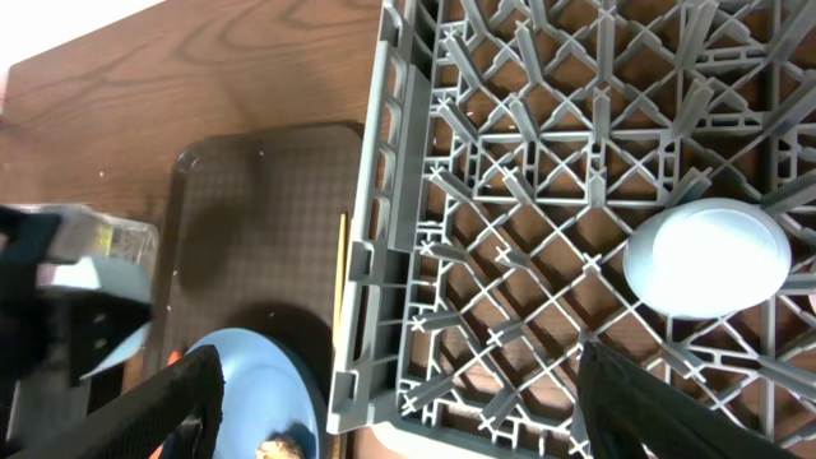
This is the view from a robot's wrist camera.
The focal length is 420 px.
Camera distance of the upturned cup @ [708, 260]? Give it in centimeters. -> approximately 21 cm
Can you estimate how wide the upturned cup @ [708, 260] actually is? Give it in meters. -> approximately 0.06 m
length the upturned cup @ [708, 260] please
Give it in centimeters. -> approximately 9 cm
